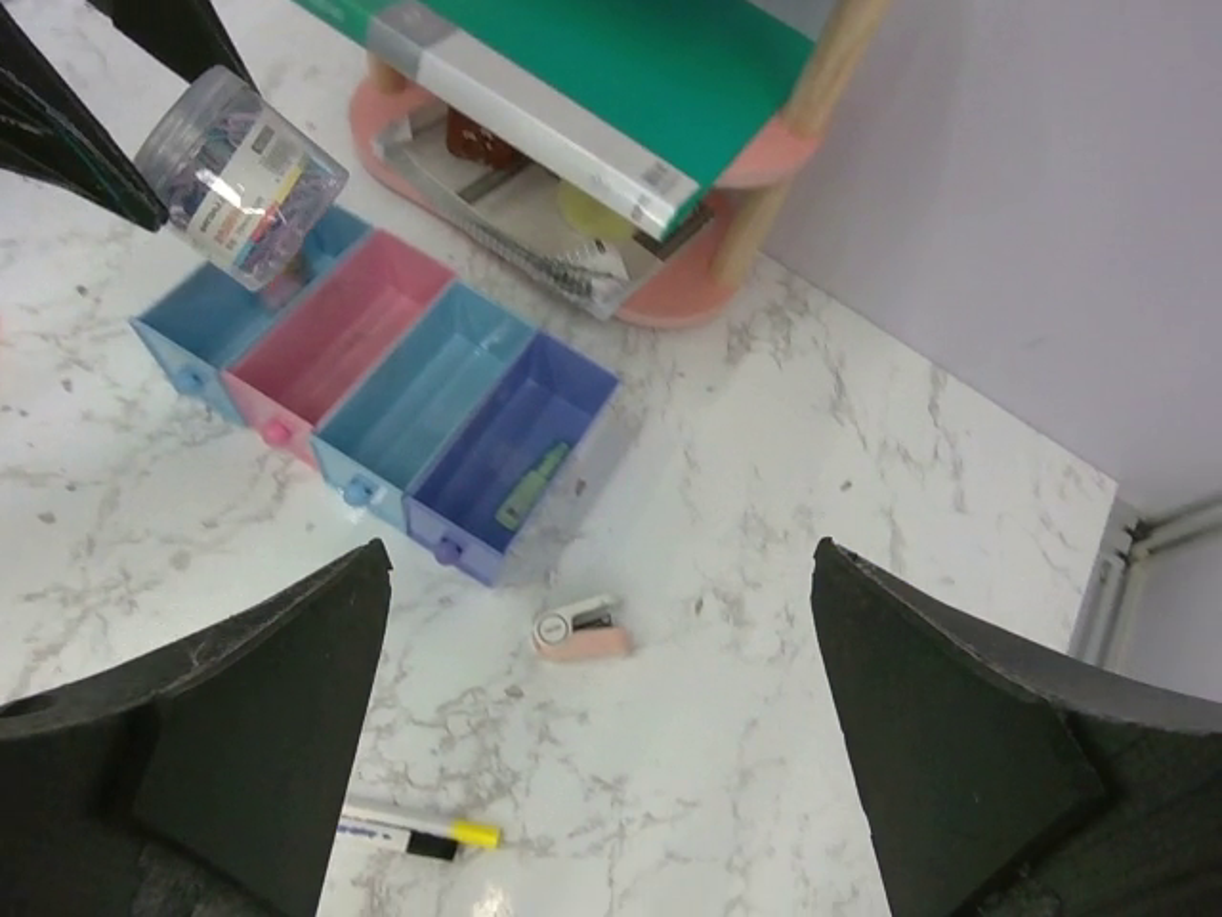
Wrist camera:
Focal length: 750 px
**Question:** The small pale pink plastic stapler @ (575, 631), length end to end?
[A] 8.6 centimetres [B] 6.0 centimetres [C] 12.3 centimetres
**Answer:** [B] 6.0 centimetres

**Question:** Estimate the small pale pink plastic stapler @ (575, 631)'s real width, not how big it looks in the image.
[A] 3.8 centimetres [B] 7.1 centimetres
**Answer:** [A] 3.8 centimetres

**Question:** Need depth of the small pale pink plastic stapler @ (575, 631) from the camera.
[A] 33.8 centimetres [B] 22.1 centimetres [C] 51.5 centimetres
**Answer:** [C] 51.5 centimetres

